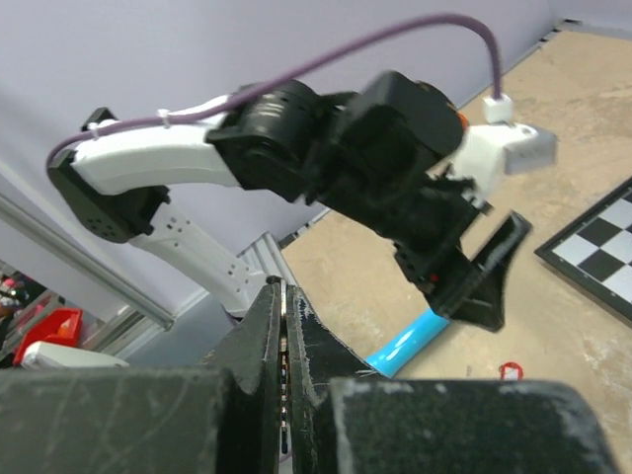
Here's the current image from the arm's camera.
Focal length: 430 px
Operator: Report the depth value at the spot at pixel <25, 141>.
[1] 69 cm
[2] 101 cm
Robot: 1
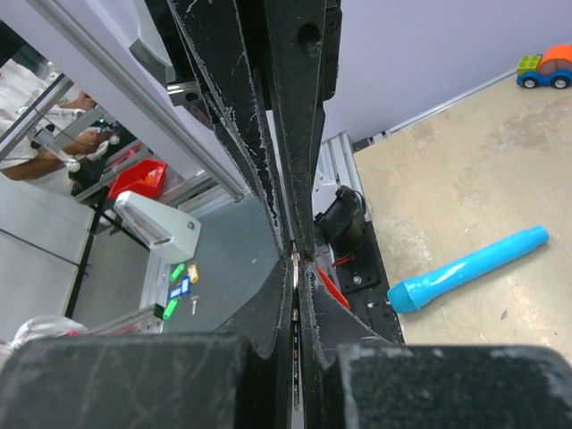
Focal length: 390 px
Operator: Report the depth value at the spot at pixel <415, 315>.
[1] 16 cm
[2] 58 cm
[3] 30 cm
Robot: 2
